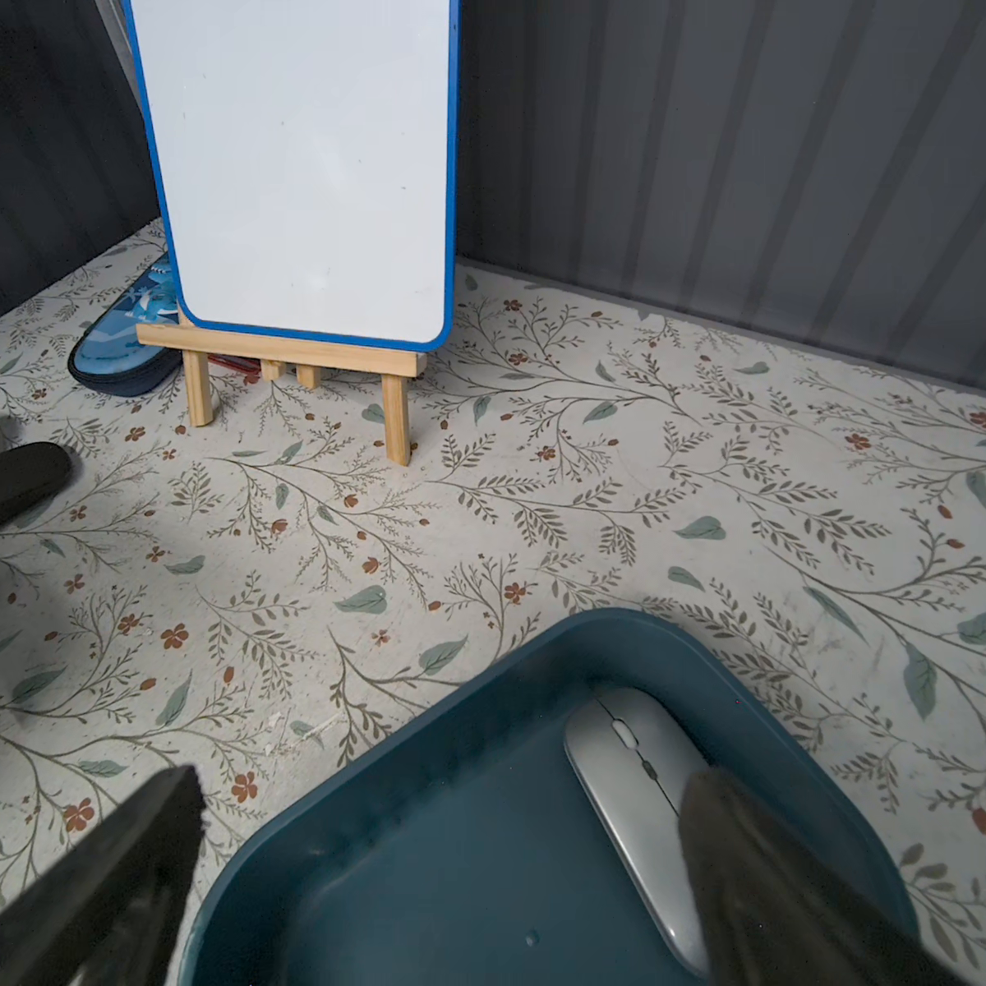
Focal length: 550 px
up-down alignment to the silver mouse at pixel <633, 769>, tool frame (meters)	down: 0.138
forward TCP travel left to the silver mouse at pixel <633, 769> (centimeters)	11.3
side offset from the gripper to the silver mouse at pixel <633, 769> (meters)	right: 0.086
